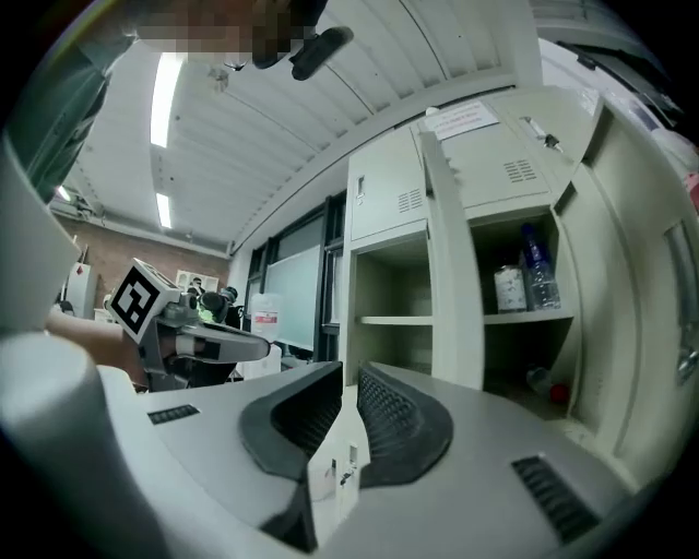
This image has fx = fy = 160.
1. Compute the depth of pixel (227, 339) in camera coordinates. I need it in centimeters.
That's 15.0 cm.
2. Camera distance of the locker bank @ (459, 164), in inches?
The depth is 13.1 in.
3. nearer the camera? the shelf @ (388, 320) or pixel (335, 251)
Pretty sure it's the shelf @ (388, 320).
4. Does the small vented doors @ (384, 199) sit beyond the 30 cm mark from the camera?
yes
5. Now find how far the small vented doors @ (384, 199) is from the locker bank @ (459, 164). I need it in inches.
Estimated: 9.1 in.
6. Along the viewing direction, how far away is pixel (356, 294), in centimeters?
The camera is 52.0 cm from pixel (356, 294).
